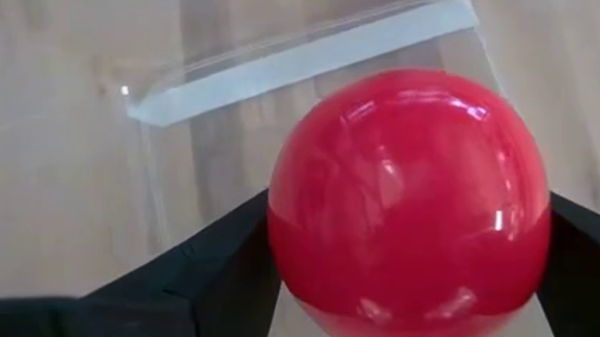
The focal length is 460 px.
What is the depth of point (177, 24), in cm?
14.7
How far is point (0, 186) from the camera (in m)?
0.139
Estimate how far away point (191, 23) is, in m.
0.147
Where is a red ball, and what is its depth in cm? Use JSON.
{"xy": [410, 194], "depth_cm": 7.3}
